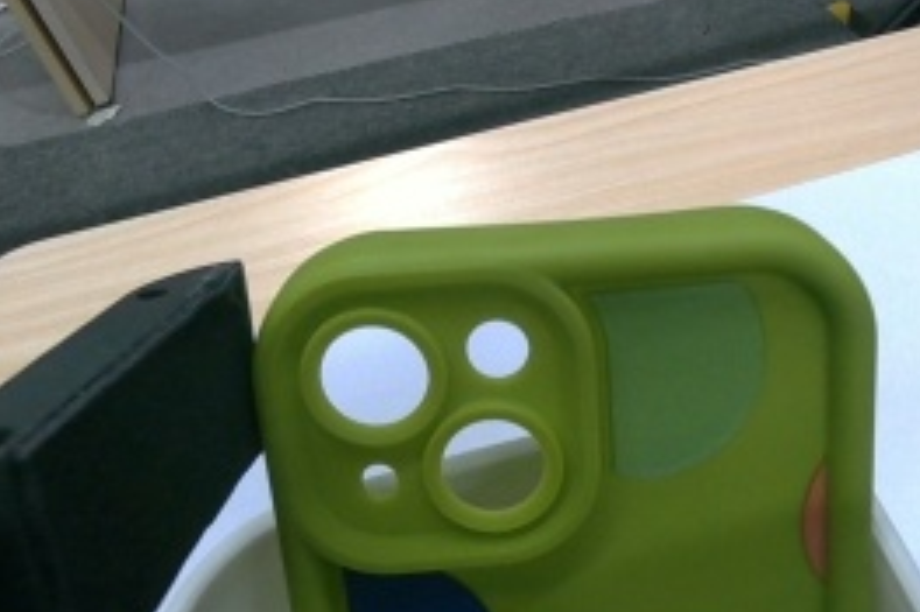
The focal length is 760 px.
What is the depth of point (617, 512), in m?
0.106
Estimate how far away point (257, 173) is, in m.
1.294
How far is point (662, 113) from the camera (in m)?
0.360
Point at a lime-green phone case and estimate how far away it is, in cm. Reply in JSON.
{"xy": [645, 344], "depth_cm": 10.2}
